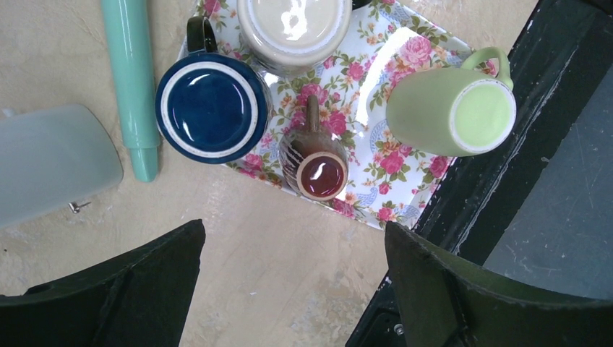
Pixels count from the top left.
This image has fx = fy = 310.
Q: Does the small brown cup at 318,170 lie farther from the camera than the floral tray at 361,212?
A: no
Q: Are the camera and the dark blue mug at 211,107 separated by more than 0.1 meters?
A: yes
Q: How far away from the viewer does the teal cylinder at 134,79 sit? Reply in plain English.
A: It's roughly 0.267 meters from the lens.
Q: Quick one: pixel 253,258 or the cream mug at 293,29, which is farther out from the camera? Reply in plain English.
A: Pixel 253,258 is deeper.
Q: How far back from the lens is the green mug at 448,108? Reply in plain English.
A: Maybe 0.234 meters.
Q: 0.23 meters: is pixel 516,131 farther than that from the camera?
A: yes
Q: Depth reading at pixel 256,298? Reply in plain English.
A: Estimated at 0.371 meters.
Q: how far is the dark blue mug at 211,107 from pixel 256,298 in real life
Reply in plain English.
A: About 0.244 meters apart.
